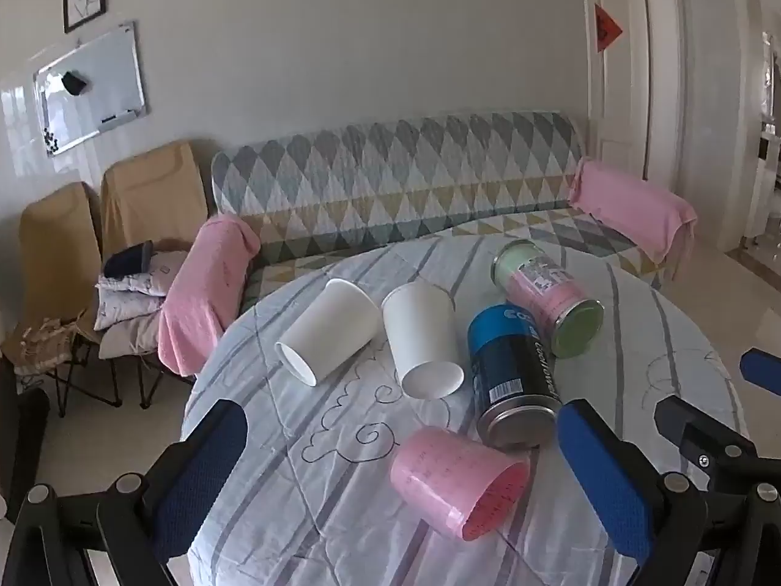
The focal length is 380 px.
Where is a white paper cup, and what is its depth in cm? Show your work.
Pixel: (341, 320)
Opposite edges: (303, 311), (353, 354)
Apparent span = sqrt((353 - 303)**2 + (354 - 311)**2) = 66 px
Physical span ~ 6.1 cm
Distance from the camera = focal length * physical span / apparent span = 380 * 6.1 / 66 = 35.1 cm
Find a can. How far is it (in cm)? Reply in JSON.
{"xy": [518, 403], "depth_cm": 23.4}
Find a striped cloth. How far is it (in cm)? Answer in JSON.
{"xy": [314, 569], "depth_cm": 19.0}
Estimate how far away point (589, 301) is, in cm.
30.8
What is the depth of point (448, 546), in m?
0.199
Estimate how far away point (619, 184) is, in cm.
129.1
